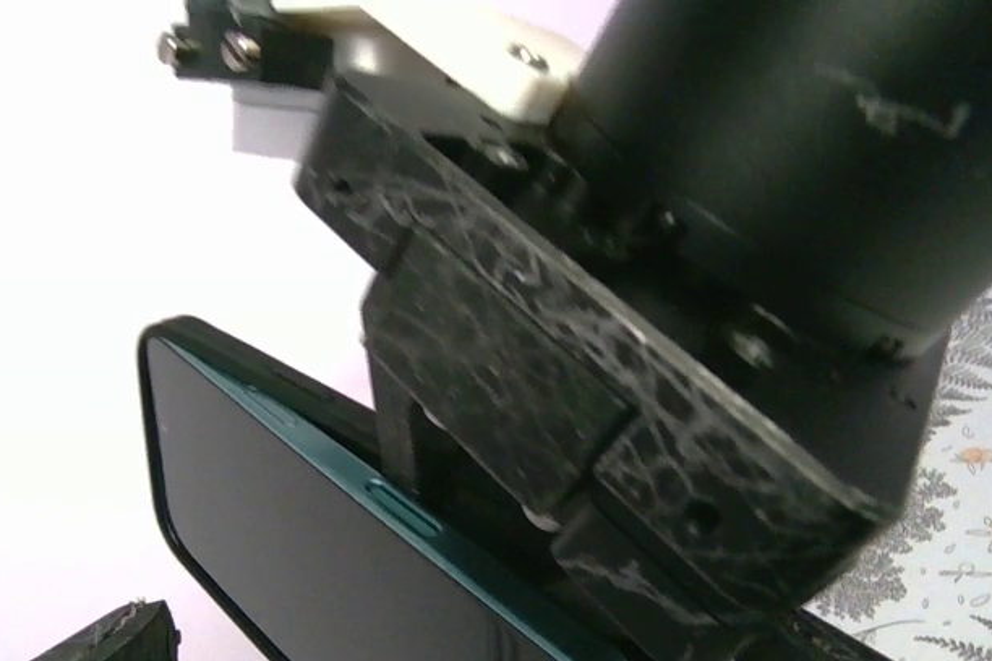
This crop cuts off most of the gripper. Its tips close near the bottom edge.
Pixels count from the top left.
the phone at pixel (415, 640) camera distance = 124mm
tool-frame planar TCP move to the phone at pixel (415, 640) = Left: 6mm, then down: 21mm
